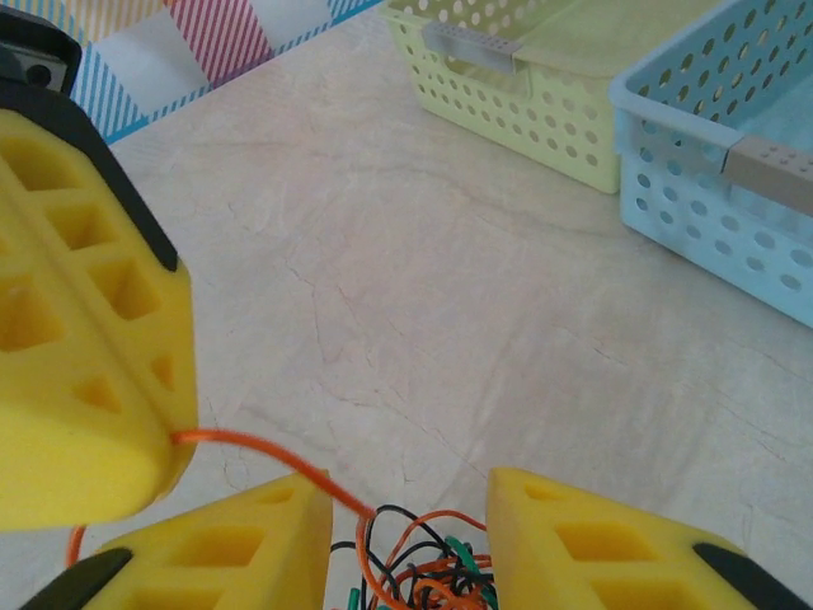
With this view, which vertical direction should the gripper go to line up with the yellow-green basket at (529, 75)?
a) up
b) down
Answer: a) up
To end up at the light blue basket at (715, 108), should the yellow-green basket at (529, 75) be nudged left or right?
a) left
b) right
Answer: b) right
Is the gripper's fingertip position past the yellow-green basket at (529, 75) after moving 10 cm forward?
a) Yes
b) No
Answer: b) No
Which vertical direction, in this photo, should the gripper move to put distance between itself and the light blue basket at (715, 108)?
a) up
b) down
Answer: b) down
